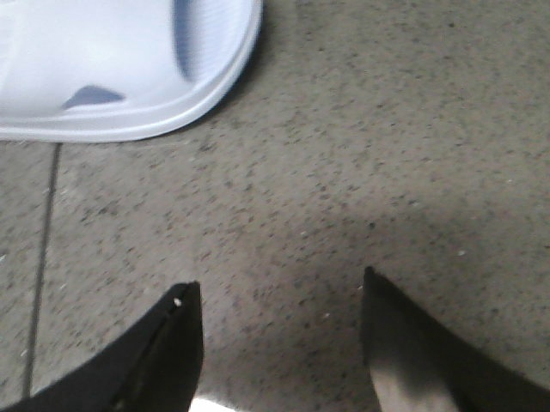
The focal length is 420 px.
If I'm looking through this camera, how far away is the spot at <324, 310>?
A) 112 mm
B) 799 mm
C) 216 mm
D) 416 mm
Answer:
C)
If you stretched a string from the spot at <253, 333> straight to the spot at <177, 323>, how long would it be?
A) 128 mm
B) 68 mm
C) 457 mm
D) 242 mm
Answer:
A)
What distance separates the spot at <62, 217> from the spot at <156, 321>?
A) 100 mm
B) 171 mm
C) 292 mm
Answer:
B)
